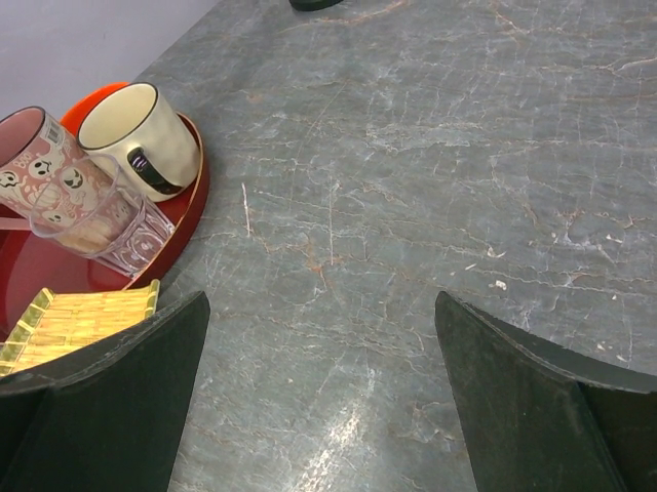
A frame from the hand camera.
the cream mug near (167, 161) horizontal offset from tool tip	14.8 centimeters left.
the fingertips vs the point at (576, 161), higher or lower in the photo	Lower.
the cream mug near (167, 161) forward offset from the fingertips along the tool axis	22.9 centimeters.
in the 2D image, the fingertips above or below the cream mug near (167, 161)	Below.
